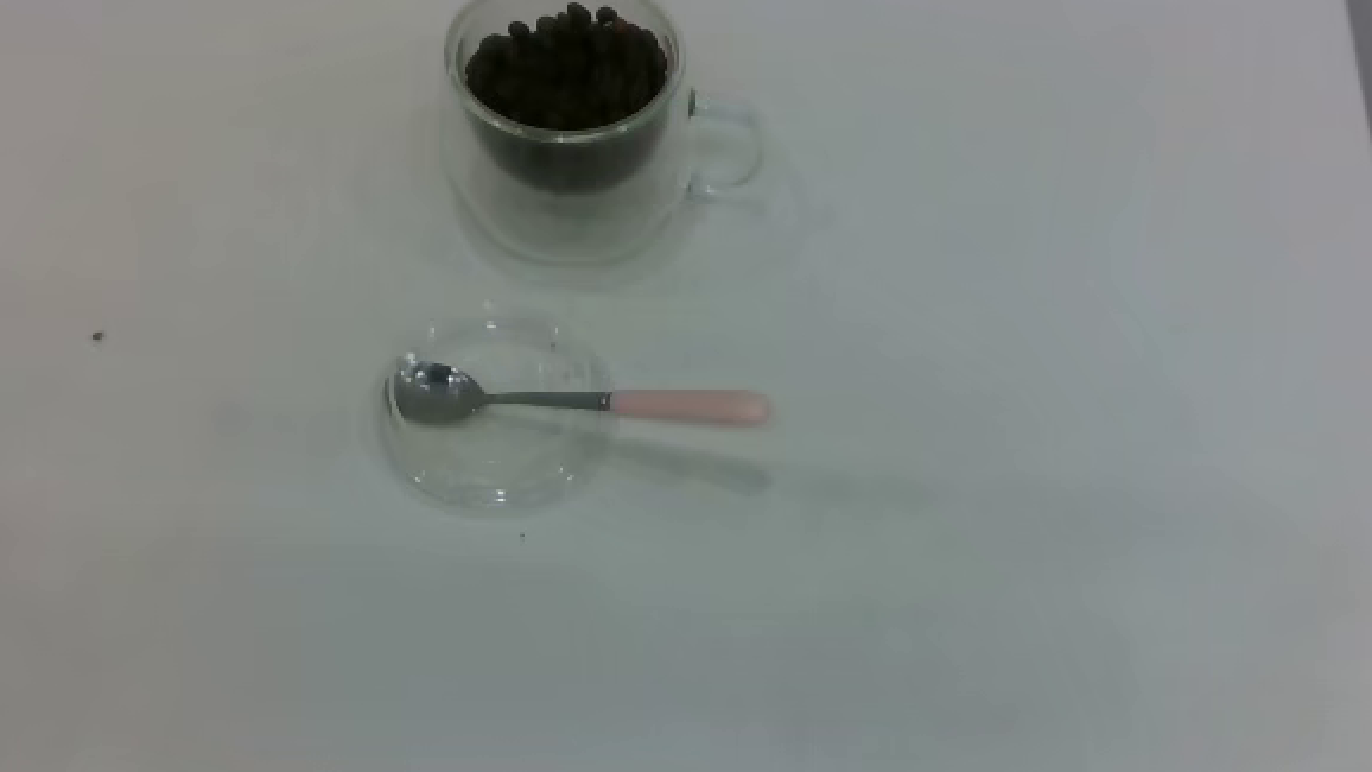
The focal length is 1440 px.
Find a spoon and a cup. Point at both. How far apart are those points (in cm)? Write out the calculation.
Spoon: pixel (433, 393), depth: about 54.2 cm
Cup: pixel (559, 195), depth: about 56.3 cm
Gap in the image plane: about 9.1 cm
Depth gap = 56.3 - 54.2 = 2.1 cm
Distance = sqrt(gap in the image plane^2 + depth gap^2) = sqrt(9.1^2 + 2.1^2) = 9.3 cm
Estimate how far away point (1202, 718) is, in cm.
49.8
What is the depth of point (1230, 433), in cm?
55.3
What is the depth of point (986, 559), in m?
0.523
